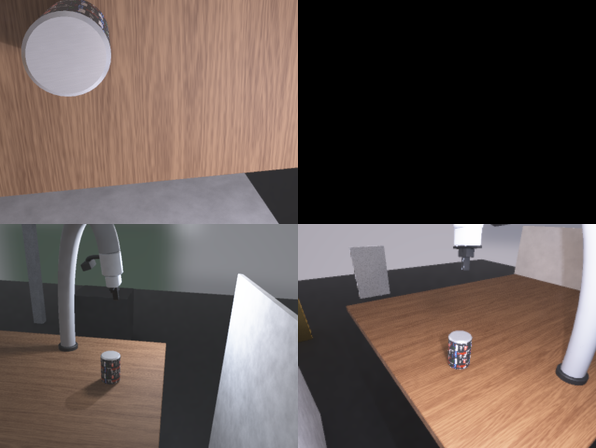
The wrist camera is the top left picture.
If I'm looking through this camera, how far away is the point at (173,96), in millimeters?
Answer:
451 mm or so.
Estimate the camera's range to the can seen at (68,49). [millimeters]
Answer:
304 mm, roughly.
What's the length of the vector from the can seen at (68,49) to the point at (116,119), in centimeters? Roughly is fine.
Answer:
Estimated: 16 cm.
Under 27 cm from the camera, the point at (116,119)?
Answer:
no
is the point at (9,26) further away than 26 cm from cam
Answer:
yes
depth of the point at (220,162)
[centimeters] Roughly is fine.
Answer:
It's roughly 50 cm from the lens.
